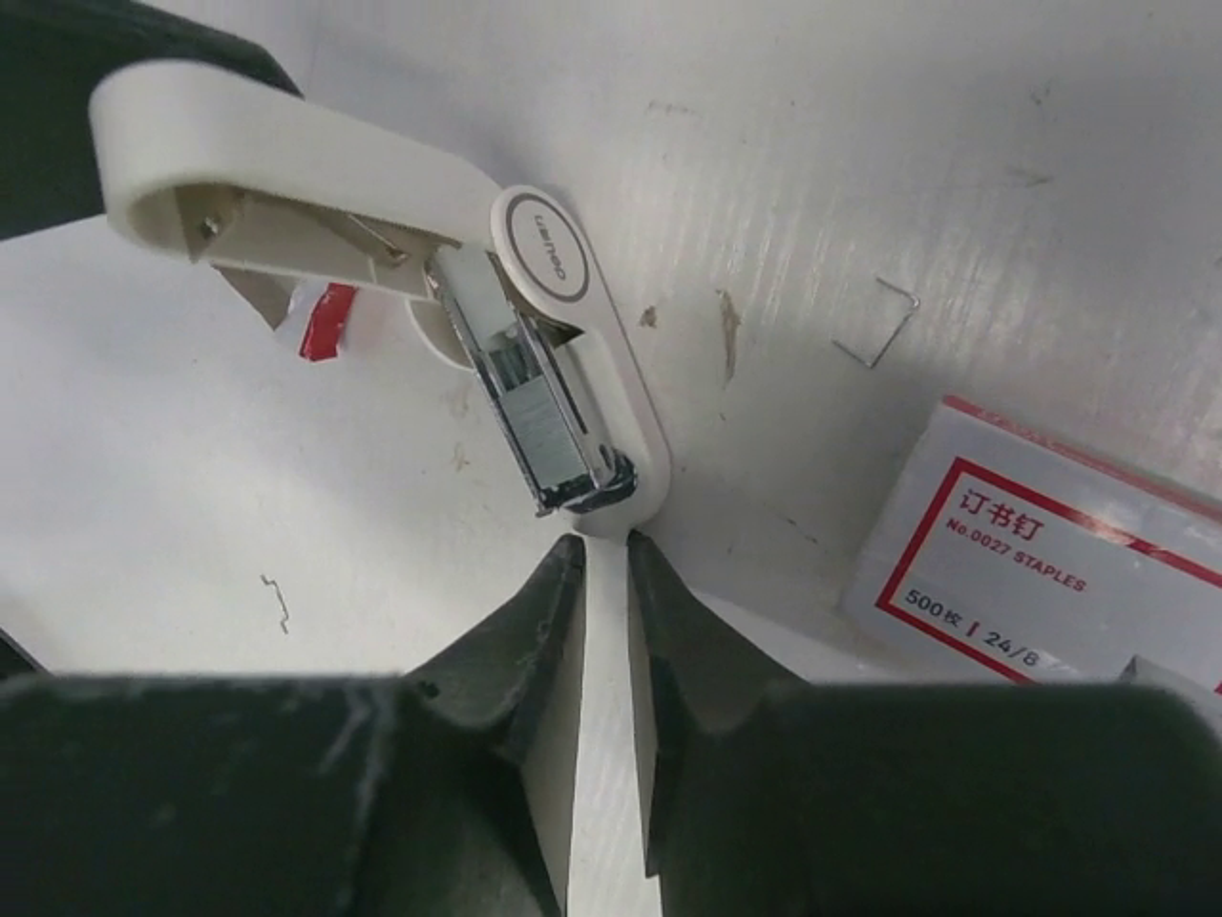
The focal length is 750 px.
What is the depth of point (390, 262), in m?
0.127
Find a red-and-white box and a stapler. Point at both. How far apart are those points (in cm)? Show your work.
Red-and-white box: at (1020, 562), depth ≈ 10.2 cm
Stapler: at (256, 182), depth ≈ 9.3 cm
Difference in the image plane ≈ 11.3 cm
Depth difference = 10.2 − 9.3 = 0.9 cm
Distance = √(difference in the image plane² + depth difference²) = √(11.3² + 0.9²) = 11.3 cm
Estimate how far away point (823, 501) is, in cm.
13.0
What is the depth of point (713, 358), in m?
0.135
